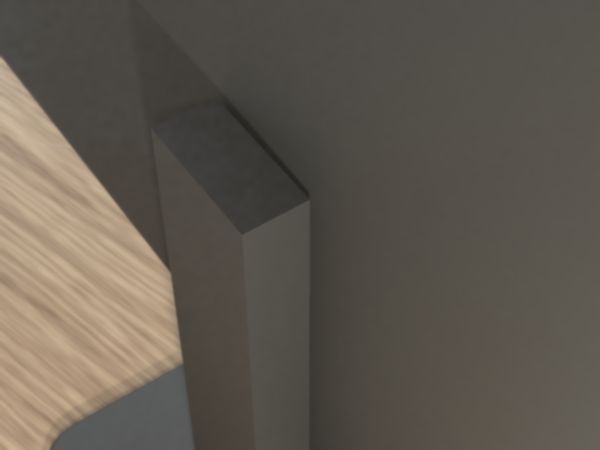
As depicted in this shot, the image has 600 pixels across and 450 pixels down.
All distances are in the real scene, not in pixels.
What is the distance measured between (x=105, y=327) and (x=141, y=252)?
0.06m

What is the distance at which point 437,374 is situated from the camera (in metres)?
0.37

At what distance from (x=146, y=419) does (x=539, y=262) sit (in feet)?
1.29

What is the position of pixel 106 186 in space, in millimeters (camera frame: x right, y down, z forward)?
(-92, -19, 598)

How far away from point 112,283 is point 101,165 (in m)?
0.15

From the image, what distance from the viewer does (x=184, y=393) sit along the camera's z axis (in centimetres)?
66.1

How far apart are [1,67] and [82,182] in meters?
0.12

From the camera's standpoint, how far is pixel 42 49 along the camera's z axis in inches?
23.03

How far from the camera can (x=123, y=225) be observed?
748mm

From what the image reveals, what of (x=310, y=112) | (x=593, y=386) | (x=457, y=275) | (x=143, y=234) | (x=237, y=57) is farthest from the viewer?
(x=143, y=234)

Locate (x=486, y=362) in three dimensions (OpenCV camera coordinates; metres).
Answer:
(0.050, 0.037, 0.339)

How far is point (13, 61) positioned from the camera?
2.115ft

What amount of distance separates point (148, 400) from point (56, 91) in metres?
0.17

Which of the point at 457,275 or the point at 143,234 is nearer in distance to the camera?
the point at 457,275

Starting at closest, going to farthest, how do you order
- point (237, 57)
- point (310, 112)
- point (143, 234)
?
point (310, 112) → point (237, 57) → point (143, 234)

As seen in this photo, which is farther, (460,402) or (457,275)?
(460,402)

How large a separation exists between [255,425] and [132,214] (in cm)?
15.3

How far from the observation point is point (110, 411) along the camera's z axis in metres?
0.65

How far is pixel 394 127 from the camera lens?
32.3 cm

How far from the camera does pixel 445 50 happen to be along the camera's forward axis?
0.936ft

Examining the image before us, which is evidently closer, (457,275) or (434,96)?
(434,96)

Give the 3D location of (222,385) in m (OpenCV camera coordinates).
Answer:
(-0.029, 0.061, 0.477)

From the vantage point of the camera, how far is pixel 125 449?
63.9cm
